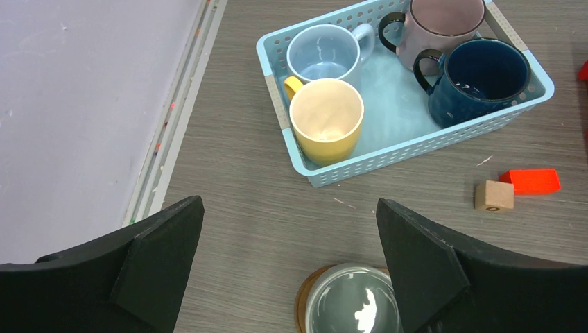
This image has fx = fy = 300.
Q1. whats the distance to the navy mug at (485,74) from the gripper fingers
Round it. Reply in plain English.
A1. Distance from the claw tips to the navy mug at (485,74) is estimated at 36cm.

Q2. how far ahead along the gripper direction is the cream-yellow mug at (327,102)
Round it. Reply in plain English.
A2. Along the gripper's pointing direction, the cream-yellow mug at (327,102) lies ahead of the fingertips by 19cm.

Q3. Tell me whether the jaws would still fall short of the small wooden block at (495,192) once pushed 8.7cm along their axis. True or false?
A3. true

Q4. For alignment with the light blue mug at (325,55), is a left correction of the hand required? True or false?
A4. false

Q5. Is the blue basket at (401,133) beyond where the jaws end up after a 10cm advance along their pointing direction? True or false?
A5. true

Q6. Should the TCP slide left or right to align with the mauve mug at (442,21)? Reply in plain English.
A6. In this image, the mauve mug at (442,21) sits on the gripper's right.

